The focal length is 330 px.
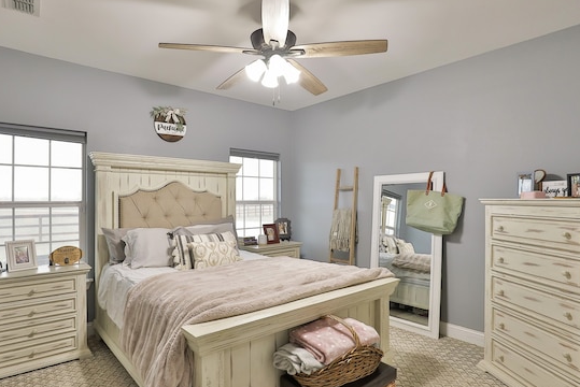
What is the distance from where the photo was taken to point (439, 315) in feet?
10.6

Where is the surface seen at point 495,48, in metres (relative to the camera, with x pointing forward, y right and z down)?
(2.95, 1.78, -1.25)

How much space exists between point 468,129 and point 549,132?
61cm

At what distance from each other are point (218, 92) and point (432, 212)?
9.02ft

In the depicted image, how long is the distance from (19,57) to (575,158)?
4.55 m

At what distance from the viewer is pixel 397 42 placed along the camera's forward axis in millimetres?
2776

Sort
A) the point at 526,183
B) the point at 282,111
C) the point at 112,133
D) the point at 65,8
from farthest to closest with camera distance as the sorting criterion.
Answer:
the point at 282,111
the point at 112,133
the point at 526,183
the point at 65,8

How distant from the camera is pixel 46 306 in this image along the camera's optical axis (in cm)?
252

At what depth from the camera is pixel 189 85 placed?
145 inches

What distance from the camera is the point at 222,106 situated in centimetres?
410

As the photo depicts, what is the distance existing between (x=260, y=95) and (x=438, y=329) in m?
3.24

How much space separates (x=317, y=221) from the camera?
4.52 meters

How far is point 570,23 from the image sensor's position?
2.53 m

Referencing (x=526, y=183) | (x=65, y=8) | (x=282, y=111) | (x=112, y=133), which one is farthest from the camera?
(x=282, y=111)

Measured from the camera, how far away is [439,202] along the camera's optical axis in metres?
3.22

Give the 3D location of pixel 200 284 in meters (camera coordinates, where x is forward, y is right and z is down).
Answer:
(2.03, -0.56, 0.57)

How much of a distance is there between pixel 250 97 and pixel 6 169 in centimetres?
261

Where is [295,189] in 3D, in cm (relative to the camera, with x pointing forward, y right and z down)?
(485, 7, -5)

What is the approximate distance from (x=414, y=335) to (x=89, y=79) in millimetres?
4027

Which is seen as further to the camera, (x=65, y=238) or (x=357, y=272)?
(x=65, y=238)

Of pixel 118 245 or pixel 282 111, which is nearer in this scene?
pixel 118 245

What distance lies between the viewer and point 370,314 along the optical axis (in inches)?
95.9

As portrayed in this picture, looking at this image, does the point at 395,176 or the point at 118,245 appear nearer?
the point at 118,245
